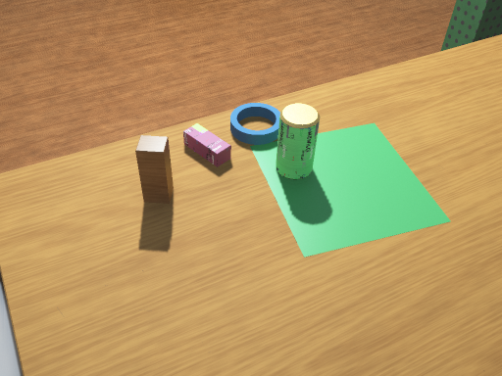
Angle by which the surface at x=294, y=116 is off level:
0°
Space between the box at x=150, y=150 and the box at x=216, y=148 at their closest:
9.0 cm
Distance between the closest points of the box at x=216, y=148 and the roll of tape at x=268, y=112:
4.7 cm
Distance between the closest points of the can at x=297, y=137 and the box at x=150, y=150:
18.5 cm
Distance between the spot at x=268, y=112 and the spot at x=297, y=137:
19.9 cm
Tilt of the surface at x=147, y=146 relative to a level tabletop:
2°
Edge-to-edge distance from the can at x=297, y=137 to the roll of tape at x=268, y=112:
4.9 cm
